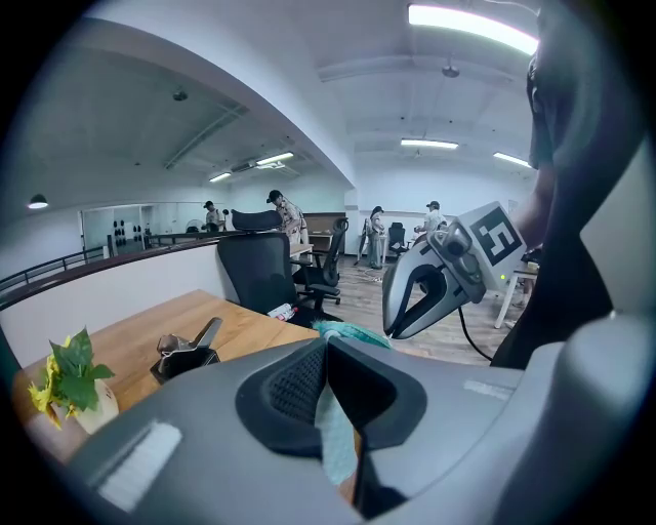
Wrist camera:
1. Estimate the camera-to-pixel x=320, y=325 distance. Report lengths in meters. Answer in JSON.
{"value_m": 0.12}
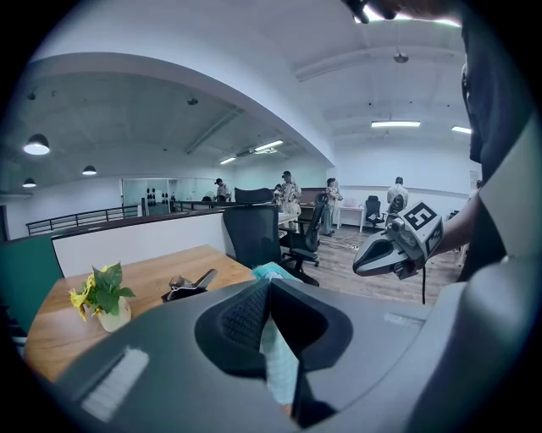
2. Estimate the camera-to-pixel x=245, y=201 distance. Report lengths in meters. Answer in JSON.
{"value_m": 1.00}
